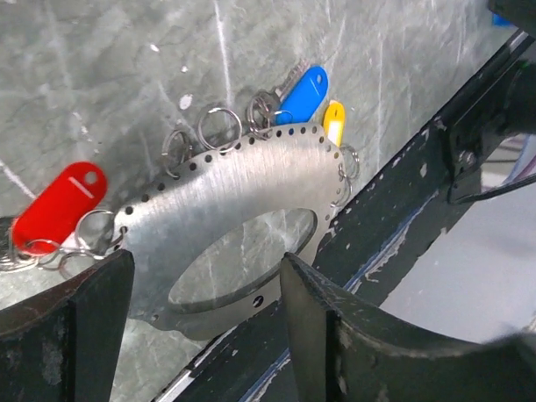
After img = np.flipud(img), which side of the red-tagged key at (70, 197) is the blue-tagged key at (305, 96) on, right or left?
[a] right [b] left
[a]
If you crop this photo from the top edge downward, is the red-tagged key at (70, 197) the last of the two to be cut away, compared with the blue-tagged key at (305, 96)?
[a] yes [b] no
[a]
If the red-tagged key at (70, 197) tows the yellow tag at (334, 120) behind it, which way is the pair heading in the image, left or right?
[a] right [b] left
[b]
